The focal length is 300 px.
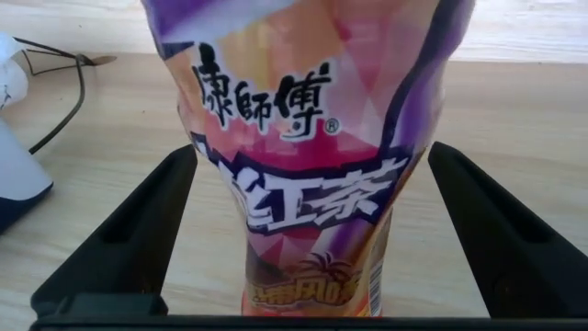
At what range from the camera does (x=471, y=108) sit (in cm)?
28.2

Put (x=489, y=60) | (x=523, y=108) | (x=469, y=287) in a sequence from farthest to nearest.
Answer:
(x=489, y=60) → (x=523, y=108) → (x=469, y=287)

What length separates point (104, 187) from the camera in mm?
226

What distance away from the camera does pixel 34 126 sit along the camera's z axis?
308mm

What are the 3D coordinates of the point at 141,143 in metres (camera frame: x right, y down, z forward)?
(-0.136, -0.019, 0.269)

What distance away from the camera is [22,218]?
0.692ft

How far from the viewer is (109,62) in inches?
17.80

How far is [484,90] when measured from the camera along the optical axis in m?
0.305

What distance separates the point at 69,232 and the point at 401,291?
206 mm

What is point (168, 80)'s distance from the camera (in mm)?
377

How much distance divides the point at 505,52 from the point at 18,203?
50.1 cm

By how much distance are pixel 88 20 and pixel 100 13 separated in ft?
0.097

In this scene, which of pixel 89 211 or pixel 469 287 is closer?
pixel 469 287

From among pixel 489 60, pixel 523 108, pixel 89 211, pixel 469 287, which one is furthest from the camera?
pixel 489 60

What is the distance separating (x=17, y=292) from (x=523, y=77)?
46.1 cm

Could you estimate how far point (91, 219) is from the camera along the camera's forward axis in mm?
203

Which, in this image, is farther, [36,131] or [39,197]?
[36,131]

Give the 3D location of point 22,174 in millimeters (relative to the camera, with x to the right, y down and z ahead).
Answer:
(-194, 6, 213)

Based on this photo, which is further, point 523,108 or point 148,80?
point 148,80

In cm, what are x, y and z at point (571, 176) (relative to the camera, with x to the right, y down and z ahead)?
(19.0, 0.8, 20.5)

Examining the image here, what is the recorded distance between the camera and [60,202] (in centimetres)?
21.8

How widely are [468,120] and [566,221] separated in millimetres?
114

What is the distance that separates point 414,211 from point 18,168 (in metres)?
0.273
